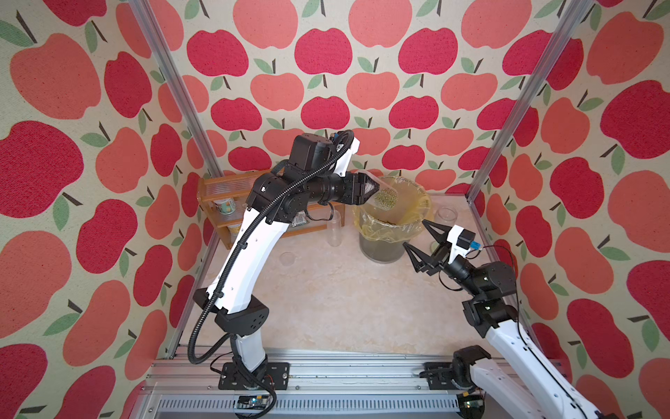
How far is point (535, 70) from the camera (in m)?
0.834
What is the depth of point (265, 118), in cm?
98.2
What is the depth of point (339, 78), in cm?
88.2
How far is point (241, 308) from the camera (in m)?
0.446
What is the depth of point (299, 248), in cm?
104.7
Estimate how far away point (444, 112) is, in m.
0.965
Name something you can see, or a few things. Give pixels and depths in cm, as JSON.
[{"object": "green white cup", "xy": [226, 206], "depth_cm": 92.8}]
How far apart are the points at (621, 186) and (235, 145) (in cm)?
121.1
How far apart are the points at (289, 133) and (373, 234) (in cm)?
53.1
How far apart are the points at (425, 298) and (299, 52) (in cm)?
93.2
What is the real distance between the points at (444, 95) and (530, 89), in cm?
27.2
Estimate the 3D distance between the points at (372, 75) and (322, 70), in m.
0.169
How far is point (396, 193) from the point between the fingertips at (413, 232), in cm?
10.7
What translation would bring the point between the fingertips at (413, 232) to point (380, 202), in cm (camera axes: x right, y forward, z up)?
-8.0, 2.2, 7.7
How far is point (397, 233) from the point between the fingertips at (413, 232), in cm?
14.0
